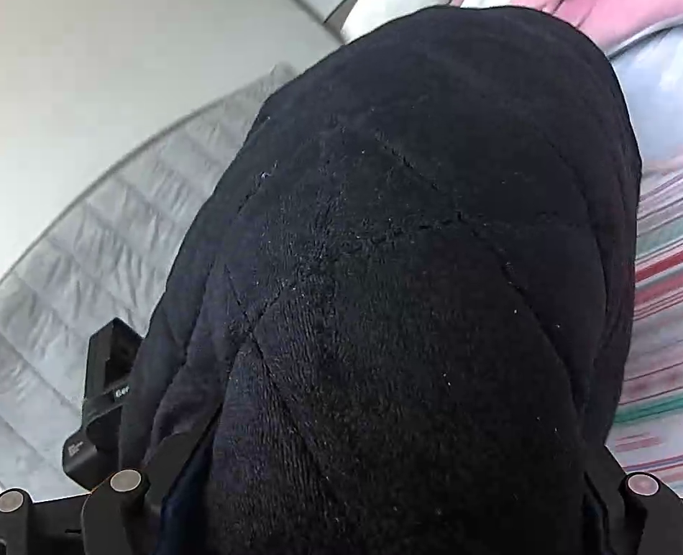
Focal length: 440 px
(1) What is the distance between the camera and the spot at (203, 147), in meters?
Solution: Somewhere near 1.273 m.
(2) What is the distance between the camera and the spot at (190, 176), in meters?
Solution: Somewhere near 1.194 m.
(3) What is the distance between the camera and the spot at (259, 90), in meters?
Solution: Somewhere near 1.531 m.
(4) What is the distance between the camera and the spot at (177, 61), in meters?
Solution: Somewhere near 1.439 m.
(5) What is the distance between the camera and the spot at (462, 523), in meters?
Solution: Somewhere near 0.065 m.
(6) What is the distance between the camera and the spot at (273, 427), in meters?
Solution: Somewhere near 0.081 m.
